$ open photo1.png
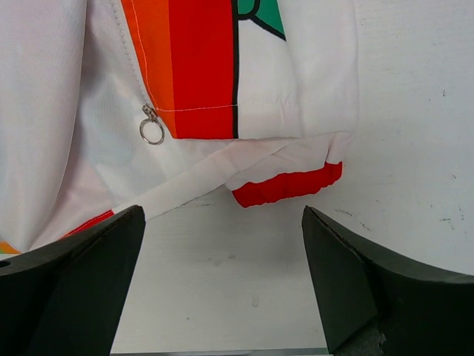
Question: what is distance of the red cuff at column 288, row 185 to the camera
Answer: 21.8 cm

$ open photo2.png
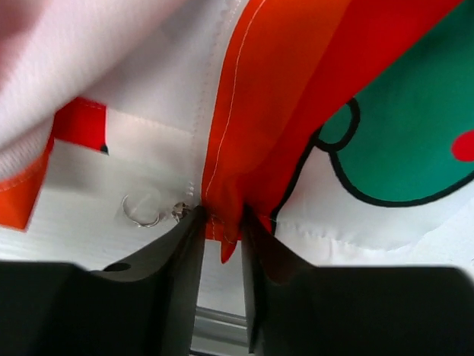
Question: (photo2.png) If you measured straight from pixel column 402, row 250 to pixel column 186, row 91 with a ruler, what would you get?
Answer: 13.4 cm

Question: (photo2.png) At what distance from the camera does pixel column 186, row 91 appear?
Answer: 11.6 cm

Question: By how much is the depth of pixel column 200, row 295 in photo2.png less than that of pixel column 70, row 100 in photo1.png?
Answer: 4.6 cm

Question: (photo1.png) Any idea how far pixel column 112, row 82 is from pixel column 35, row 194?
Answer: 11.9 cm

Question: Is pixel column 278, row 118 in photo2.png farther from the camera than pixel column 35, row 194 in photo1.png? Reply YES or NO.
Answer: NO

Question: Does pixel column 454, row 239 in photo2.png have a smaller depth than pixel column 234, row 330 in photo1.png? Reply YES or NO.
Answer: YES

